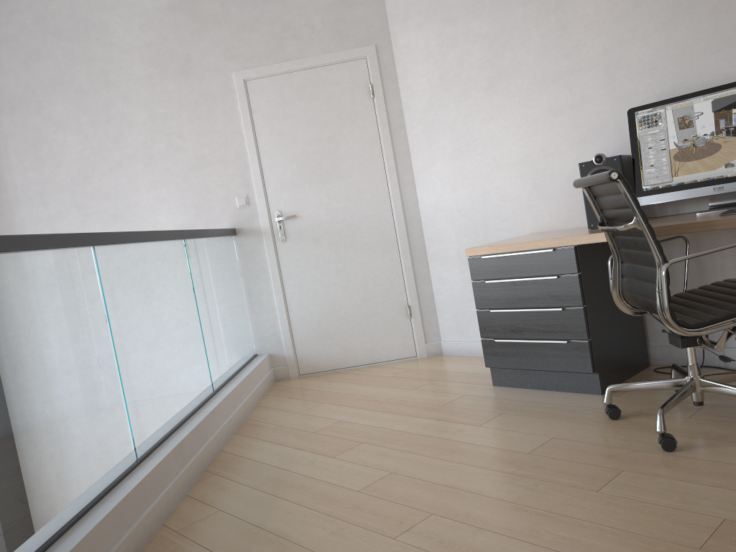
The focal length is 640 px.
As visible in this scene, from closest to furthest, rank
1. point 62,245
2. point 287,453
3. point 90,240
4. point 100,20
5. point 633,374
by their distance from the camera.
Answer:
1. point 62,245
2. point 90,240
3. point 287,453
4. point 633,374
5. point 100,20

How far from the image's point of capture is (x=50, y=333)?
2.02m

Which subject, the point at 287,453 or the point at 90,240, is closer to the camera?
the point at 90,240

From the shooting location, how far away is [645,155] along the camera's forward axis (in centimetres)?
297

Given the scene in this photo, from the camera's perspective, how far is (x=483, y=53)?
373cm

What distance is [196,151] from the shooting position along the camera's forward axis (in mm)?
4363

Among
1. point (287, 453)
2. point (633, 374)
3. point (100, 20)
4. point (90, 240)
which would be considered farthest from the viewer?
point (100, 20)

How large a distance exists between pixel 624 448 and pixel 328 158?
8.99 ft

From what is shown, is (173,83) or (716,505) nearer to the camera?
(716,505)

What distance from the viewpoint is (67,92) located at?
437 cm

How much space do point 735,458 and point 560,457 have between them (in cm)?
56

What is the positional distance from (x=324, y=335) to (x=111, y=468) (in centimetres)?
227

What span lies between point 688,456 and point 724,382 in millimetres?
454

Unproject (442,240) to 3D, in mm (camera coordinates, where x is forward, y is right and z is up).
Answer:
(4215, 492, 235)

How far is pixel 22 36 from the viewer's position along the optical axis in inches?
172

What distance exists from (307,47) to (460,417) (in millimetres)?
2676

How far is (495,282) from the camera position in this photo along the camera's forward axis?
320 cm

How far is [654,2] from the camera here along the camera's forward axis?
9.81ft

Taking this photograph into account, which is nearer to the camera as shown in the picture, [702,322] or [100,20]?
[702,322]

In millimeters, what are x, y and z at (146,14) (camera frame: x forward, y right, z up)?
(4303, -1497, 1769)

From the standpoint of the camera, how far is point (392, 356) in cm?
441

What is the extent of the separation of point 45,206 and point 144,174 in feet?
2.45

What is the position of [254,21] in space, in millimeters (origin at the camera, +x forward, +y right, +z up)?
(4270, -763, 1702)
